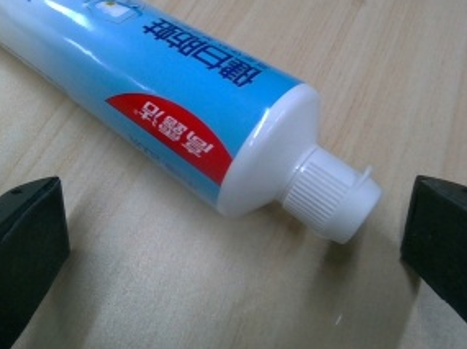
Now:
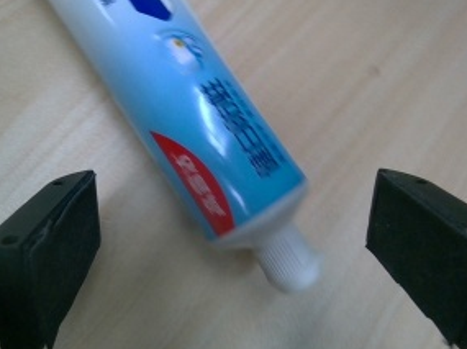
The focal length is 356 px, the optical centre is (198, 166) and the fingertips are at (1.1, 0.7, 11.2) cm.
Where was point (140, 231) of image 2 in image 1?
[137, 239]
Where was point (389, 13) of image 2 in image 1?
out of view
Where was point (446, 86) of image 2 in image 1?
out of view
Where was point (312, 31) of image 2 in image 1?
out of view
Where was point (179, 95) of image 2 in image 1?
[121, 44]
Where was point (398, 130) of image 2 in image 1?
[417, 45]
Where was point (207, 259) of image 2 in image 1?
[237, 245]
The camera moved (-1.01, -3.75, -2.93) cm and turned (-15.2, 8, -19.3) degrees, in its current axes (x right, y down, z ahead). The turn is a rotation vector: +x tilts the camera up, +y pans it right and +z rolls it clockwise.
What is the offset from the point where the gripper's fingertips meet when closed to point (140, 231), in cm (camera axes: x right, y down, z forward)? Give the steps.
In image 1: (137, 239)
Lens distortion: small
Corrected for the turn = (137, 239) rotated by (15.2, -8, 19.3) degrees = (80, 113)
Parallax in y = 113 - 231 = -118 px
Pixels from centre = 113 - 166 = -53 px
Depth = (focal length · move down - pixels from centre · move ahead) / parallax = (356 · (-3.75) - (-53) · (-2.93)) / (-118) = (-1335 - 155.29) / (-118) = -1490.29 / (-118) = 12.6 cm
Right of the camera = (x - centre x) · depth / focal length = (140 - 198) · 12.6 / 356 = -2.1 cm
Down from the camera = (y - centre y) · depth / focal length = (231 - 166) · 12.6 / 356 = 2.3 cm
Offset = (right, down, depth) - fingertips = (-2.1, 2.3, 12.6) - (1.1, 0.7, 11.2) = (-3.2, 1.6, 1.4) cm
Would closing now pinch that exact spot? no
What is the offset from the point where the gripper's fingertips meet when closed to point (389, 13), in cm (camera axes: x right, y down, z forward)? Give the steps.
In image 1: out of view, so can't triangulate
Depth by eye ≈ 17.2 cm
Right of the camera = (x - centre x) · depth / focal length = (389 - 198) · 17.2 / 356 = 9.2 cm
Down from the camera = (y - centre y) · depth / focal length = (13 - 166) · 17.2 / 356 = -7.4 cm
Offset = (right, down, depth) - fingertips = (9.2, -7.4, 17.2) - (1.1, 0.7, 11.2) = (8.1, -8.1, 6.0) cm
Would closing now pinch that exact spot? no
